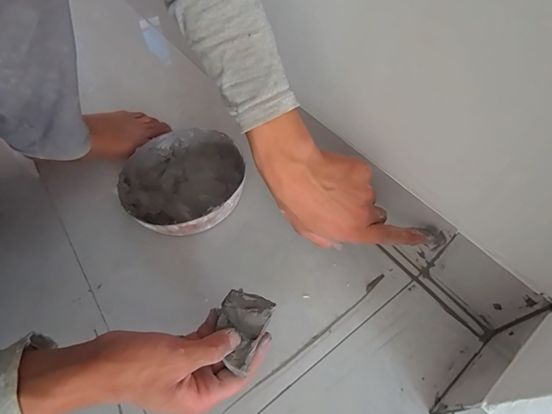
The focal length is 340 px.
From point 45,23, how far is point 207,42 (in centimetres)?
11.9

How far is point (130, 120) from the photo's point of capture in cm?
52.7

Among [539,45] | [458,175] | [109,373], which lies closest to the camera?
[109,373]

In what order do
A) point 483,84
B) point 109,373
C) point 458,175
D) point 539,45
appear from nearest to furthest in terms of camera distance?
point 109,373, point 539,45, point 483,84, point 458,175

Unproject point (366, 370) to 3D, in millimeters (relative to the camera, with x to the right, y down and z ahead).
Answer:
(92, 168, 356)

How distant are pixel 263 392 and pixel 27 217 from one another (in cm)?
39.3

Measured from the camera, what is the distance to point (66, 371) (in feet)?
0.80

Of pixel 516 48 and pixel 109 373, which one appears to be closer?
pixel 109 373

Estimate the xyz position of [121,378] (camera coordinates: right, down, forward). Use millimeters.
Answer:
(-114, 126, 245)

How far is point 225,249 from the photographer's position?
43.3 centimetres

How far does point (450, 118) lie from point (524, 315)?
203 mm

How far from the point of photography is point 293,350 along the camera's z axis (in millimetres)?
367

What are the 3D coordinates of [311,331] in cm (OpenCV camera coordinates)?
(3.8, 13.7, 37.8)

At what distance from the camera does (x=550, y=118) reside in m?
0.31

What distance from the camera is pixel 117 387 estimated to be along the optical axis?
0.809ft

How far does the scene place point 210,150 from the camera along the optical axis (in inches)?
20.49

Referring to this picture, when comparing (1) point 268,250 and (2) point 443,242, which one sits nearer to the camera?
(2) point 443,242

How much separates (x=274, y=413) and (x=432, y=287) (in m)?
0.23

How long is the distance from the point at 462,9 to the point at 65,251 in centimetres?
50.5

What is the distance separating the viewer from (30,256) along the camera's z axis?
430 mm

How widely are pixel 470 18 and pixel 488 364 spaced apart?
322mm

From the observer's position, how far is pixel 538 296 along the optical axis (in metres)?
0.30

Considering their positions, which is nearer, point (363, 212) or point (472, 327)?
point (363, 212)
